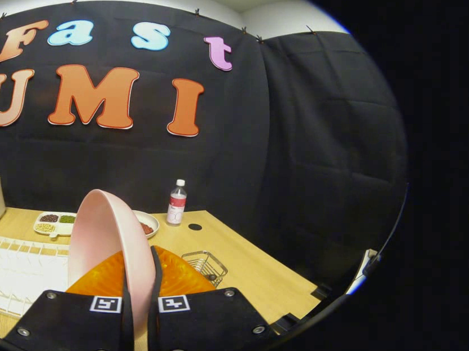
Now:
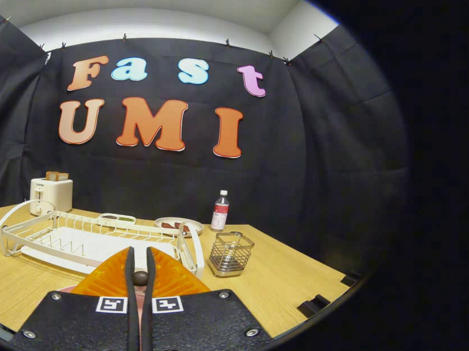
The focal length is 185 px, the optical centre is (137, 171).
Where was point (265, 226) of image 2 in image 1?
[223, 212]
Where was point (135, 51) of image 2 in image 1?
[83, 14]
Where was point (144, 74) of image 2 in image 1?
[88, 38]
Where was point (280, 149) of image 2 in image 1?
[242, 130]
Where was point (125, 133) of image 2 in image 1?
[58, 109]
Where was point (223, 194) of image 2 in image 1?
[179, 184]
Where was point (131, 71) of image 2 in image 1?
[73, 35]
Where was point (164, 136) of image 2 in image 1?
[107, 112]
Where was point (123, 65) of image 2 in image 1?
[65, 28]
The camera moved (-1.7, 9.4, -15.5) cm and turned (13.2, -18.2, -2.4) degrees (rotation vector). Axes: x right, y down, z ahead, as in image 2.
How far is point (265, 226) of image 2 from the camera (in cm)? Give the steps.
Match in image 1: (223, 212)
Lens distortion: too large to triangulate
Depth ~ 75.4 cm
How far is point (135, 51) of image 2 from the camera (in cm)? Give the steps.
Match in image 1: (83, 14)
Lens distortion: too large to triangulate
Depth ~ 94.5 cm
